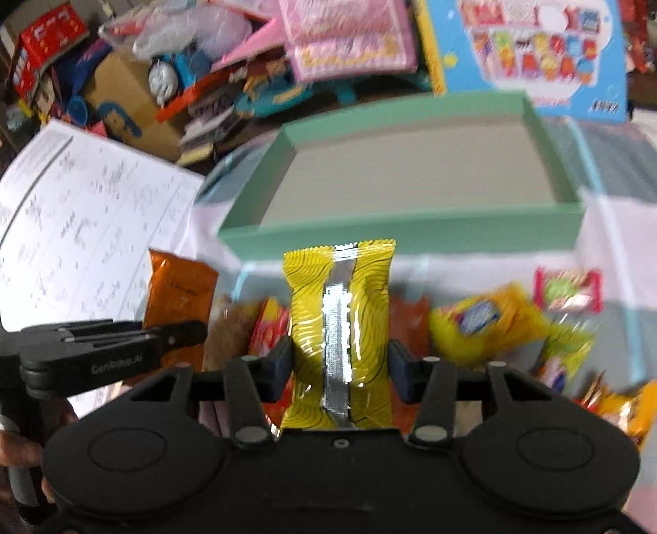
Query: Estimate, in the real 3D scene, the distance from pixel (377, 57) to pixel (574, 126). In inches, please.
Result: The real-world distance between pixel (377, 57) and pixel (574, 126) is approximately 12.6 in.
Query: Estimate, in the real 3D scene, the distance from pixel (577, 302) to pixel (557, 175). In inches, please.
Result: The real-world distance between pixel (577, 302) and pixel (557, 175) is approximately 5.5 in.
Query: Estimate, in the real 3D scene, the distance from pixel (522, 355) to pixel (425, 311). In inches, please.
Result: The real-world distance between pixel (522, 355) and pixel (425, 311) is approximately 3.4 in.
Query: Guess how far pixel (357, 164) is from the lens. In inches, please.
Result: From where the picture was taken, pixel (357, 164) is about 16.1 in away.
